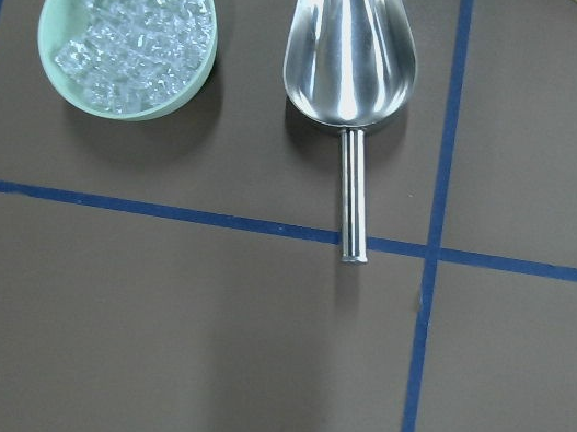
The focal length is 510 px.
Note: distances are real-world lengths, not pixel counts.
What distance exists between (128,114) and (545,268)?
33.5 cm

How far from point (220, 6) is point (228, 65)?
0.172ft

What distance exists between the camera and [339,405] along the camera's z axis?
0.381 metres

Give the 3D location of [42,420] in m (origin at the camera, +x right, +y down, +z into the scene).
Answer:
(-0.197, 0.164, 0.408)

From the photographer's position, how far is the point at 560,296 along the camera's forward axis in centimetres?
37.0

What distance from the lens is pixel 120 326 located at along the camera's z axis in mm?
409

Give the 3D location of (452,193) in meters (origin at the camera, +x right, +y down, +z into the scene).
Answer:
(0.127, -0.018, 0.388)

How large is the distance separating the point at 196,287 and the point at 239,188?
86mm

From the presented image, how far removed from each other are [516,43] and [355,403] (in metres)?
0.307

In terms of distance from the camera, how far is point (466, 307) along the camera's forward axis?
0.377 m

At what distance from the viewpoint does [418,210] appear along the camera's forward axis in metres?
0.390

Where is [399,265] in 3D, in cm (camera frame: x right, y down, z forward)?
(8.5, 3.8, 38.7)

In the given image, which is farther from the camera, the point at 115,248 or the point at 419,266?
the point at 115,248

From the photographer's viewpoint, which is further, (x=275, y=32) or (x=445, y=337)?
(x=275, y=32)

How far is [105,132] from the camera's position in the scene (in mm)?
429

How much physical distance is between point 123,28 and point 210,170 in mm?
128

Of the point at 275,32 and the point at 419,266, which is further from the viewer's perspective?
the point at 275,32

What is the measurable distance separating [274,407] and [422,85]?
277mm

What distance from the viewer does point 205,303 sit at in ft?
1.321

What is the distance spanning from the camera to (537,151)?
15.10 inches

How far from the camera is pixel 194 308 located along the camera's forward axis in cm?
40.3
